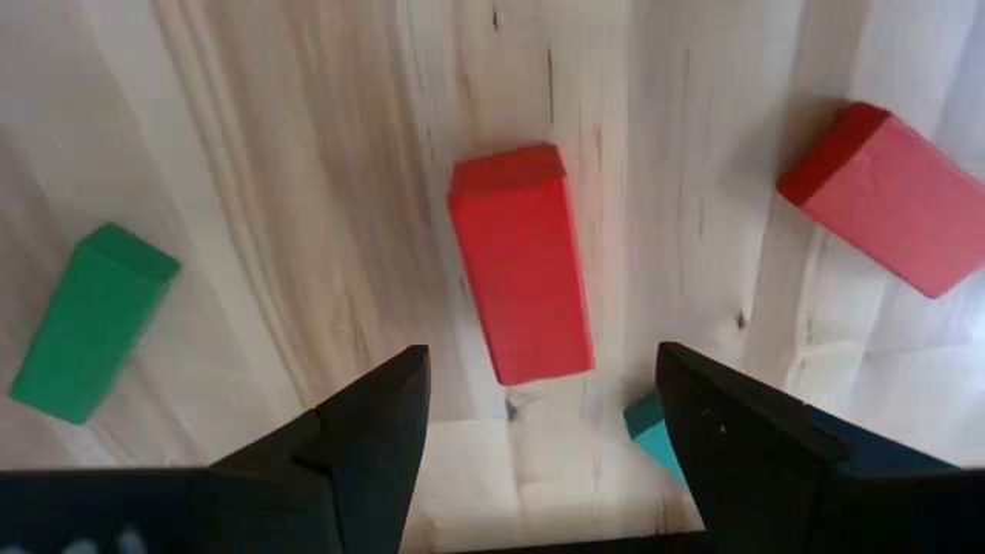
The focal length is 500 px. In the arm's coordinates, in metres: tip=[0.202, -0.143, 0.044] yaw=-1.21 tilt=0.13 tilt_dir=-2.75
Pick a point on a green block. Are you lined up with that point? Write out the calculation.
Green block: at (93, 322)
Spot straight below the gripper: (540, 297)
Error right in the image ≈ -0.141 m
Error up in the image ≈ -0.020 m
Image right, in the arm's axes = (cos(yaw), sin(yaw)) = (cos(-1.21), sin(-1.21)) = (0.353, -0.936)
Image up, in the arm's axes = (-sin(yaw), cos(yaw)) = (0.936, 0.353)
Move = error right × image right + error up × image up = -0.141 × (0.353, -0.936) + (-0.020) × (0.936, 0.353) = (-0.068, 0.125) m
New position = tip + move = (0.202, -0.143) + (-0.068, 0.125) = (0.134, -0.018) m
Length of the move = √((-0.068)² + 0.125²) = 0.142 m
Lined up (within 0.02 m)? 0.142 ≥ 0.02, so no
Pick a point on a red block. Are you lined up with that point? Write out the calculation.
Red block: at (520, 263)
Spot straight below the gripper: (540, 297)
Error right in the image ≈ -0.005 m
Error up in the image ≈ 0.010 m
Image right, in the arm's axes = (cos(yaw), sin(yaw)) = (cos(-1.21), sin(-1.21)) = (0.353, -0.936)
Image up, in the arm's axes = (-sin(yaw), cos(yaw)) = (0.936, 0.353)
Move = error right × image right + error up × image up = -0.005 × (0.353, -0.936) + 0.010 × (0.936, 0.353) = (0.008, 0.008) m
New position = tip + move = (0.202, -0.143) + (0.008, 0.008) = (0.210, -0.135) m
Length of the move = √(0.008² + 0.008²) = 0.011 m
Lined up (within 0.02 m)? 0.011 < 0.02, so yes
